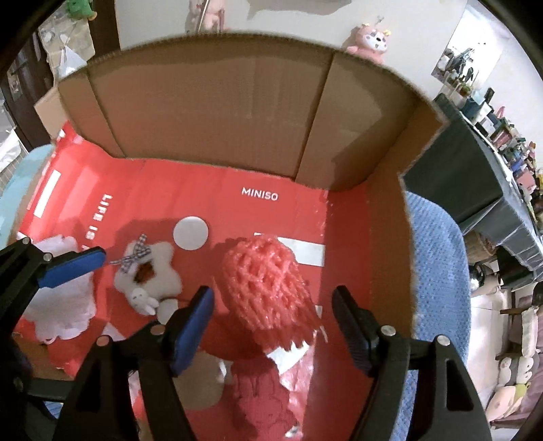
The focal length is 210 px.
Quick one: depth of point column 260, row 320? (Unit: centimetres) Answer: 11.2 cm
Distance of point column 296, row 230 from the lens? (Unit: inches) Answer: 7.4 in
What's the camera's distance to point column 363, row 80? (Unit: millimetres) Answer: 97 mm
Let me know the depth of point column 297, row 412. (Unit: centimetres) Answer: 12.2 cm
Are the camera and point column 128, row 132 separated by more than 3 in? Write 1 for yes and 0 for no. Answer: 1
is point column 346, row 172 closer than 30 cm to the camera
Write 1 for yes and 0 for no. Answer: 1
